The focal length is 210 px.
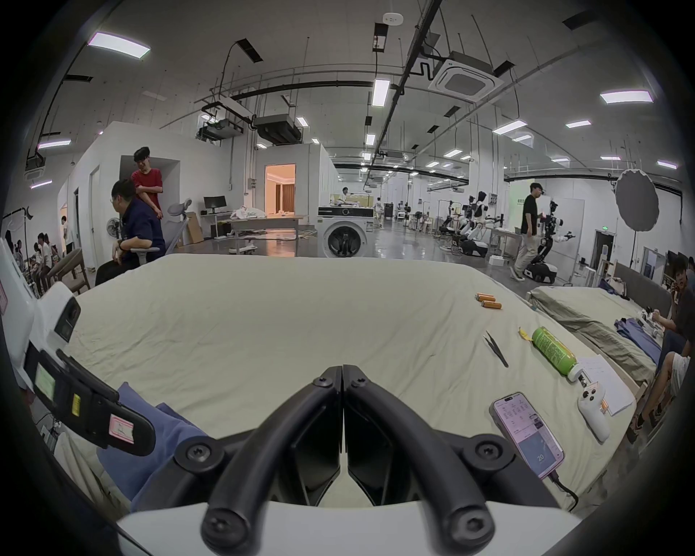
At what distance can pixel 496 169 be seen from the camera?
511.0cm

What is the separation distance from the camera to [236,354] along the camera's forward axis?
0.359m

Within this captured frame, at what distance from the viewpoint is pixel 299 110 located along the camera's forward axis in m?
6.526

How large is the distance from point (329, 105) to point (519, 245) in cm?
844.2

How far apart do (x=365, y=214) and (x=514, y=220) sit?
14.992ft

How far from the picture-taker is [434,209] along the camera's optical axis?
7.273 meters

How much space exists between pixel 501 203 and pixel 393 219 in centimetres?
401.7

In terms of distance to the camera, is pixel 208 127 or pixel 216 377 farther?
pixel 208 127

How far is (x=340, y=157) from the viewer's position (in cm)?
769.9

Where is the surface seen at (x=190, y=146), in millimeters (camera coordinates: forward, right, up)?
(3815, -4381, 3678)

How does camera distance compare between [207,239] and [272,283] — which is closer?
[272,283]

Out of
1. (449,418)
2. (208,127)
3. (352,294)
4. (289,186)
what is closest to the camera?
(449,418)

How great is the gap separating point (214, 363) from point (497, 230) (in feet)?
17.888

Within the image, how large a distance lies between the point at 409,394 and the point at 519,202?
5.837m

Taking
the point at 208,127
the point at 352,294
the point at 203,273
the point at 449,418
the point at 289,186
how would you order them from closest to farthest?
1. the point at 449,418
2. the point at 352,294
3. the point at 203,273
4. the point at 208,127
5. the point at 289,186

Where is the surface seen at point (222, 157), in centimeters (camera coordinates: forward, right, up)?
(529.4, -418.0, 404.9)

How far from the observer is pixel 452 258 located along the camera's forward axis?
3964 mm

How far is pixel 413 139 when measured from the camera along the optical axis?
23.667ft

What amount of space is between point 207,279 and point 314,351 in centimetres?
62.7

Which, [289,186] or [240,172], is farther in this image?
[289,186]

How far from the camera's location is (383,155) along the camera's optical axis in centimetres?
706.5

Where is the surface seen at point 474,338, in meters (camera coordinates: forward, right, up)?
(0.424, 0.307, -0.144)

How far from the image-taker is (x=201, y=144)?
420.4 centimetres
